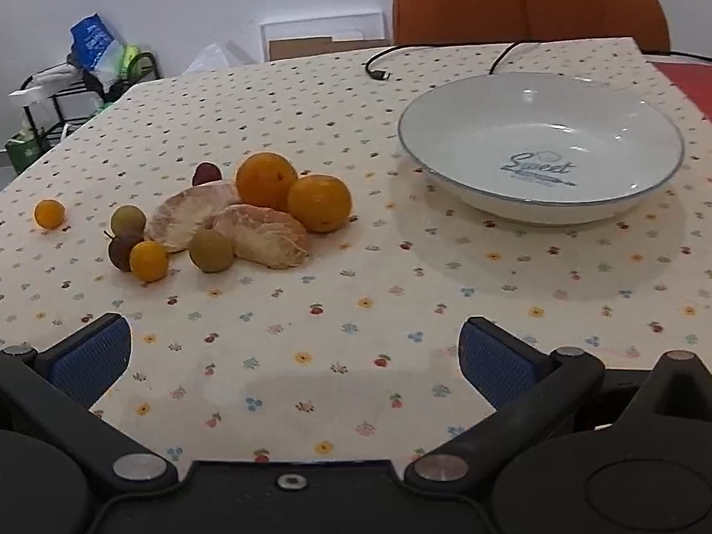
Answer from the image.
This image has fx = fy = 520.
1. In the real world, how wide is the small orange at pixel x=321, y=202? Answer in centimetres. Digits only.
4.0
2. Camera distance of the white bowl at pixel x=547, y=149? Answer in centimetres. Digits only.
35.9
